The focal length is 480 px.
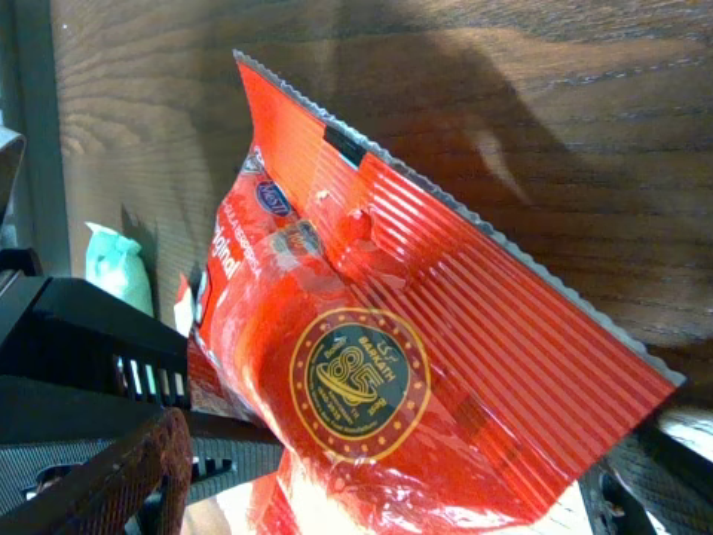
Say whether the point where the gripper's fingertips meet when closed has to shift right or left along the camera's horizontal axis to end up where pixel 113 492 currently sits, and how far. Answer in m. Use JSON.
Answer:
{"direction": "left", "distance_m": 0.038}

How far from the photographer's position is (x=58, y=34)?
1.436 ft

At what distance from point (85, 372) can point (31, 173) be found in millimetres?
420

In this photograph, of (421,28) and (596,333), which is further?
(421,28)

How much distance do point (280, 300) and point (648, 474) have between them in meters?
0.080

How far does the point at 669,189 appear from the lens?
79mm

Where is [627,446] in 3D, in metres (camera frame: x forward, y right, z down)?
(0.075, 0.043, 0.029)

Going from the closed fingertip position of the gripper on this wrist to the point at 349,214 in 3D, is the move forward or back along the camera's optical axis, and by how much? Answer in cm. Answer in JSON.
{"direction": "forward", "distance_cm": 1.9}

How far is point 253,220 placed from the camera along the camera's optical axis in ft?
0.440

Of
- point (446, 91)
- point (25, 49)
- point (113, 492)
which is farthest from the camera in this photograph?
point (25, 49)

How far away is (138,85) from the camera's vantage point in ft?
0.922

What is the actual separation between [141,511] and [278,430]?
3.4 centimetres

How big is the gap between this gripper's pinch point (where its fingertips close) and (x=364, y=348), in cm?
1.9

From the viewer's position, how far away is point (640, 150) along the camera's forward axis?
8.1 cm

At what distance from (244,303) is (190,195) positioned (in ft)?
0.446

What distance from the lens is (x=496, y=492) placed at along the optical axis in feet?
0.278

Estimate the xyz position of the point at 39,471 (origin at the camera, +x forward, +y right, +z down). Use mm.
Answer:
(114, -74, 48)

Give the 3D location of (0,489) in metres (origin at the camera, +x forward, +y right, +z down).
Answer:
(0.112, -0.081, 0.051)

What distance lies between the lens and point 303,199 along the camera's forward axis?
0.421 feet

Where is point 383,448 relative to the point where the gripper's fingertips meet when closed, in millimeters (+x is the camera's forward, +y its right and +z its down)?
(1, 3, 2)

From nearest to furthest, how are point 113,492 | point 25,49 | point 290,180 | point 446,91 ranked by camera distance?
point 113,492 < point 446,91 < point 290,180 < point 25,49

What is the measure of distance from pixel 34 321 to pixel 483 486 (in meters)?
0.133

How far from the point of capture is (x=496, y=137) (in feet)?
0.339

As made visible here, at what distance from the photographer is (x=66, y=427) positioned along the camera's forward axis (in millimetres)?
118

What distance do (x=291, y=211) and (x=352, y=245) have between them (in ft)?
0.090

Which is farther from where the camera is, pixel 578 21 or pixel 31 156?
pixel 31 156

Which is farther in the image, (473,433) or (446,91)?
(446,91)
